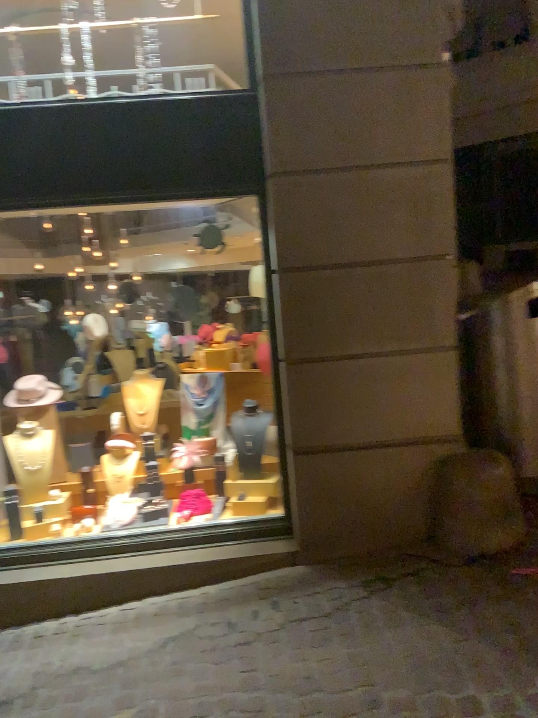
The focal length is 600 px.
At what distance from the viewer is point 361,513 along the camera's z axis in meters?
3.17

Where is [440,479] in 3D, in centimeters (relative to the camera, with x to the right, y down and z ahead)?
(91, 68, 316)

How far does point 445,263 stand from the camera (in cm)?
307

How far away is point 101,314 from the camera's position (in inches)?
164

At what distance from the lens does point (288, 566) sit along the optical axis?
3.17 m

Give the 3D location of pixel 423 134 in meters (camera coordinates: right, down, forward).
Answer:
(0.78, -1.08, 2.99)

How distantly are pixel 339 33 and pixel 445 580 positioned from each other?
2663 mm

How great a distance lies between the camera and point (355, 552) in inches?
125

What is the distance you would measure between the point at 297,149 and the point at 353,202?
39 centimetres

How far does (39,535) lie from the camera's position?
3.30m

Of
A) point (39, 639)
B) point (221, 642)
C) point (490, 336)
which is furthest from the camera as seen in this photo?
point (490, 336)

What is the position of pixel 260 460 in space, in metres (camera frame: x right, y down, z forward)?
(-0.04, 0.68, 3.74)

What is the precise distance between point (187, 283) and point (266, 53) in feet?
3.97

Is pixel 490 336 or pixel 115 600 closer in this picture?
pixel 115 600

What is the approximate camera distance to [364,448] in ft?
10.3

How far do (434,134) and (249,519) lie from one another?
225 centimetres

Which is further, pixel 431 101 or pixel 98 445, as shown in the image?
pixel 98 445

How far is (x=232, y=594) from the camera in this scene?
298 centimetres

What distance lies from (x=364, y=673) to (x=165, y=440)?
2150 mm

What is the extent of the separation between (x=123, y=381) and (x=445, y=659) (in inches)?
104

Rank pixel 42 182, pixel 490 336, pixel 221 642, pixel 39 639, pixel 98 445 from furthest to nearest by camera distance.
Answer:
1. pixel 98 445
2. pixel 490 336
3. pixel 42 182
4. pixel 39 639
5. pixel 221 642

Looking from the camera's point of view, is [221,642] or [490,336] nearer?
[221,642]

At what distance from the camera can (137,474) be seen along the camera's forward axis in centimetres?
372
